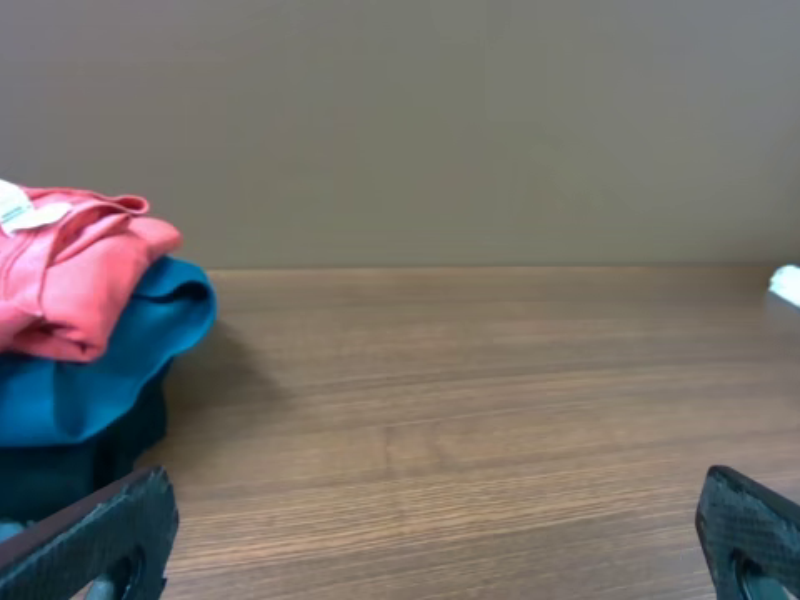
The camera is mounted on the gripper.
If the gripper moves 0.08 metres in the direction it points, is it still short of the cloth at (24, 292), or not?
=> yep
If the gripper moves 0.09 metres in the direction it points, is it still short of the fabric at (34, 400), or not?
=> yep
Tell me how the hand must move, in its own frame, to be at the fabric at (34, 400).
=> 18.9 centimetres left; 7.9 centimetres down; 13.3 centimetres forward.
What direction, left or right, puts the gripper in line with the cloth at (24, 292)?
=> left
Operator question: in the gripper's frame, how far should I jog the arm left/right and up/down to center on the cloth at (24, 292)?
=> 21.1 centimetres left; 4.3 centimetres down.
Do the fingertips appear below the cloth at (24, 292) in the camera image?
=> Yep.
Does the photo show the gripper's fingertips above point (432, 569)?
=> Yep.
